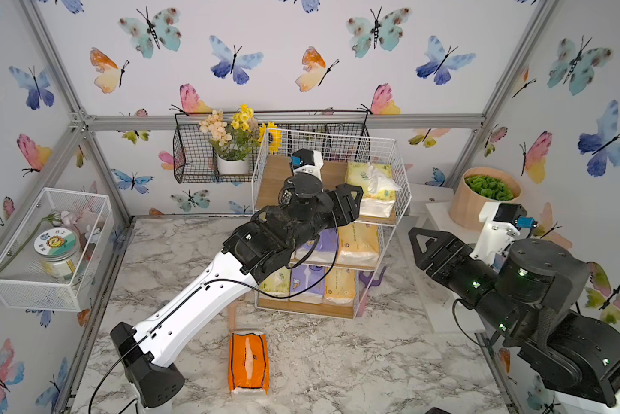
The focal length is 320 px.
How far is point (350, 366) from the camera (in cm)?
87.7
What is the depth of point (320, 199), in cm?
45.8
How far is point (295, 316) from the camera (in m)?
0.977
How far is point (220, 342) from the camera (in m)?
0.923
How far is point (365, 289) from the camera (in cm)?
102.2
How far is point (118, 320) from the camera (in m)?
0.973
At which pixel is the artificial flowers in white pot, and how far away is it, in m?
(234, 148), 0.946 m
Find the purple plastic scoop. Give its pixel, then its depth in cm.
(366, 280), 105.8 cm
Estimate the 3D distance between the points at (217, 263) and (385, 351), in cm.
65.2
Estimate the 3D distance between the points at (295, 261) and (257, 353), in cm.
26.0
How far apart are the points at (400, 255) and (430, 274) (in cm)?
70.0
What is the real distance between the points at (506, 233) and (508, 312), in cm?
12.2
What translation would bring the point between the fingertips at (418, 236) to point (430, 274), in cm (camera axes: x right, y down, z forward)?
-2.6, 5.7, -9.0
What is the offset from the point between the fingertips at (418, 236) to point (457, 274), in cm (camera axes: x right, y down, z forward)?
1.0, 5.7, -9.5
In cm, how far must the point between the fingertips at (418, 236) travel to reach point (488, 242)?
11.1
